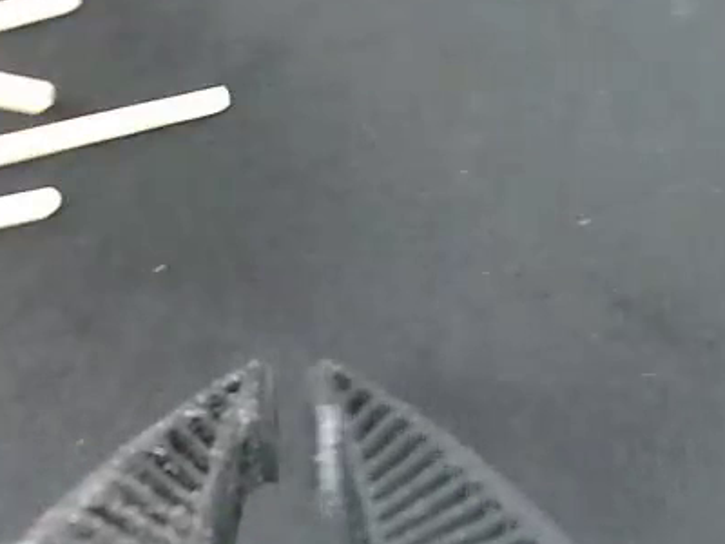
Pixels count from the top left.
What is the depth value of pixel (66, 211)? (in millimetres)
Somewhere near 187 millimetres.
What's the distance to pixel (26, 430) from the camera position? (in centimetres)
Its depth is about 17.0 centimetres.
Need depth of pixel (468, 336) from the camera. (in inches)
About 8.0 inches from the camera.
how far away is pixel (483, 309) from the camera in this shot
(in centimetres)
It's roughly 20.8 centimetres from the lens.
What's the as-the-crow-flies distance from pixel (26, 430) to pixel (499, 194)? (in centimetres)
My estimate is 12.9 centimetres.
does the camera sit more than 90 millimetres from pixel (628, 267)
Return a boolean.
true
